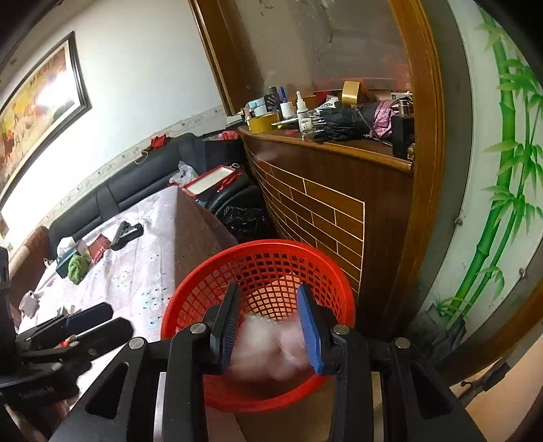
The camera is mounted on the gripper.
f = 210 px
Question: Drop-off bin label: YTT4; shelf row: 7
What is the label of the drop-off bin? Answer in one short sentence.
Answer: The drop-off bin label is YTT4.

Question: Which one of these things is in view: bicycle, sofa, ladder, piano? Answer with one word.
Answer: Sofa

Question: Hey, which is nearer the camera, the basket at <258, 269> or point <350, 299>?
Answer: point <350, 299>

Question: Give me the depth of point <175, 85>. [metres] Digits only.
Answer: 1.26

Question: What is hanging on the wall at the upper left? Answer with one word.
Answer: Picture

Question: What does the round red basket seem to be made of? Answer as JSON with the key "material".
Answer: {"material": "plastic"}

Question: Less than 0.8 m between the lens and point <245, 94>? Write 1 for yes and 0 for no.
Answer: 0

